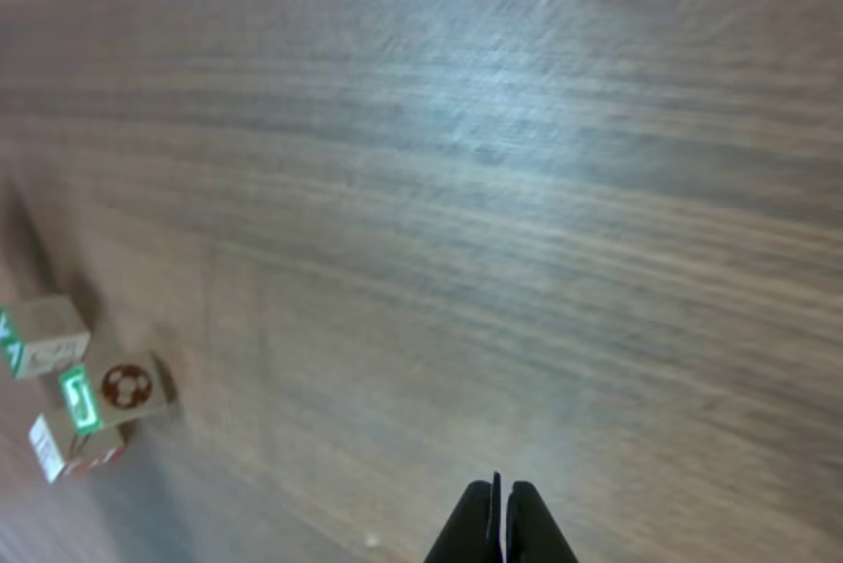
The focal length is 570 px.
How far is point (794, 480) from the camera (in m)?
0.132
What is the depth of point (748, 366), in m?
0.133
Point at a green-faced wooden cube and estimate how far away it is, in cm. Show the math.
Position in the image: (39, 329)
Endpoints: (33, 300), (52, 372)
Apparent size = sqrt((52 - 33)^2 + (372 - 300)^2) = 74 px
Physical size: about 3.9 cm
Distance from the camera = focal length * physical size / apparent size = 570 * 3.9 / 74 = 30.0 cm
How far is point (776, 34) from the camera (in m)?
0.118
